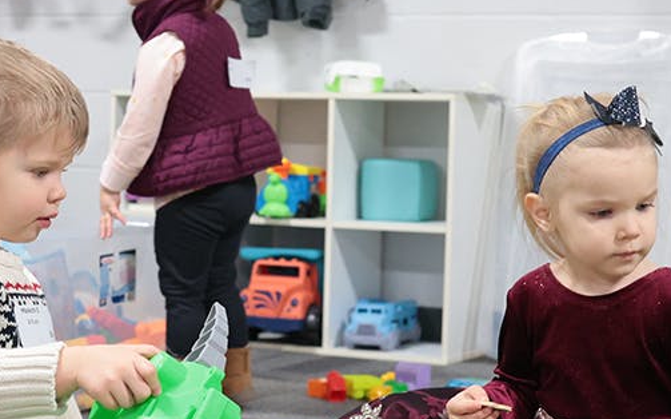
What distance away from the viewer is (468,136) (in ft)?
12.6

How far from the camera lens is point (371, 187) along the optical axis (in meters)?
3.93

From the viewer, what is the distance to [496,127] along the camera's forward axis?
13.1ft

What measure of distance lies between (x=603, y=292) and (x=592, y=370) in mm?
103

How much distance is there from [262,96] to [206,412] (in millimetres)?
2615

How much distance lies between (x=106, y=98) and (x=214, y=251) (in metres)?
1.60

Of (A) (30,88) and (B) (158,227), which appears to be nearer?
(A) (30,88)

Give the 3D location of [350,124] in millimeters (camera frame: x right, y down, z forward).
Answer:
(41, -239, 3918)

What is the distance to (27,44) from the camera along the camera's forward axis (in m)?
4.58

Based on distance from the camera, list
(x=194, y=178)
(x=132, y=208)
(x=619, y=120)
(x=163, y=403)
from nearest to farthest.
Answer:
(x=163, y=403) < (x=619, y=120) < (x=194, y=178) < (x=132, y=208)

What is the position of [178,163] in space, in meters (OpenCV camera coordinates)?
(-0.33, -0.10, 2.89)

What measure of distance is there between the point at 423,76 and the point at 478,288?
657 millimetres

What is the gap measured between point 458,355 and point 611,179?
211 centimetres

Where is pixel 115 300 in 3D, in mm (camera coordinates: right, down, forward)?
(-513, 213, 3218)

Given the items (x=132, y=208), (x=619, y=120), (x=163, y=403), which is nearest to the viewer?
(x=163, y=403)

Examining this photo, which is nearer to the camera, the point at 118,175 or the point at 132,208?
the point at 118,175

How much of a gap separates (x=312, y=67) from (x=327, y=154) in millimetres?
336

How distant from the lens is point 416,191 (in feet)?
12.8

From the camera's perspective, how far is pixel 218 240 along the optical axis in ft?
9.89

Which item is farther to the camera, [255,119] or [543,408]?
[255,119]

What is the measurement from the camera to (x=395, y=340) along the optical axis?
3.91 m

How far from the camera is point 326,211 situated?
12.9 feet

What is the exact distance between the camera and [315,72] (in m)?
4.23
